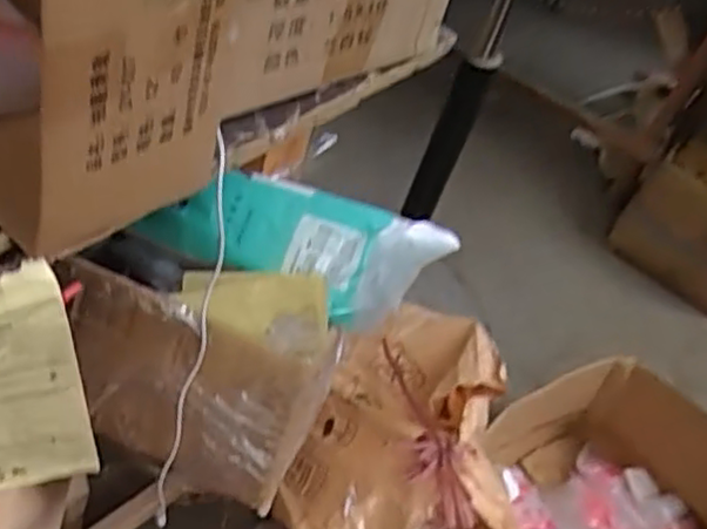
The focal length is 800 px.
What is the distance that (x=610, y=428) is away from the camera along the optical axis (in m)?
1.412

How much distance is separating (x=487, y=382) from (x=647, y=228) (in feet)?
3.780

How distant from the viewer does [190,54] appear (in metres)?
0.410

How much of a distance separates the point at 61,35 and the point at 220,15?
0.101 m

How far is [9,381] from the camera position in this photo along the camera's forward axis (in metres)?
0.500

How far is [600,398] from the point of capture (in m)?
1.404

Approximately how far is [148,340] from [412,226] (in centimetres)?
23.6

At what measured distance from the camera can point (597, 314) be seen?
6.071 feet

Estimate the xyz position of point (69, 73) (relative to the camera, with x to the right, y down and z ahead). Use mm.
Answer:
(-132, -89, 351)

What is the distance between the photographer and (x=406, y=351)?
984 mm

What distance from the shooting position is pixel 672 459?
4.541ft

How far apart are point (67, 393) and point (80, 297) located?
13.8 cm

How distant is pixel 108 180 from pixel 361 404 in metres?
0.573

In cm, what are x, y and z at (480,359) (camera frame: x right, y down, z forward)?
(12.4, 9.9, 87.3)

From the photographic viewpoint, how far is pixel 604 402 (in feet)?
4.605

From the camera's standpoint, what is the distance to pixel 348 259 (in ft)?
2.119

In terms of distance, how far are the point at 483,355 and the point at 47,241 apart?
0.564 metres

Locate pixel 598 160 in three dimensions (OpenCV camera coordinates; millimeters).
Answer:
(561, -250, 2069)
